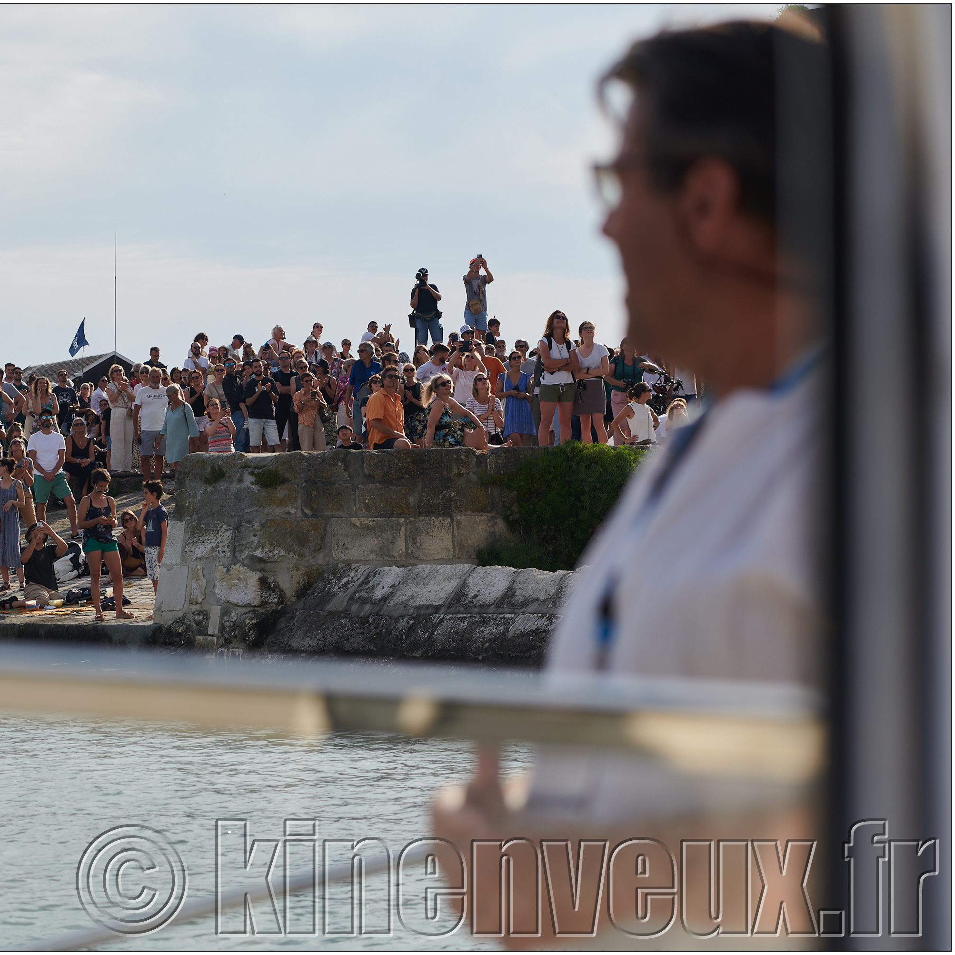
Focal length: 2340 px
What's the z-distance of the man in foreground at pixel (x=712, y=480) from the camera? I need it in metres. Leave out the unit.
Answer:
1.75
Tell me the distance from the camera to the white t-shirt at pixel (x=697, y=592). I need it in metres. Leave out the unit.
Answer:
1.70
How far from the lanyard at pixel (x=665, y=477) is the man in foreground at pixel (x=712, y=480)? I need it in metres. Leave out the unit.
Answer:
0.11
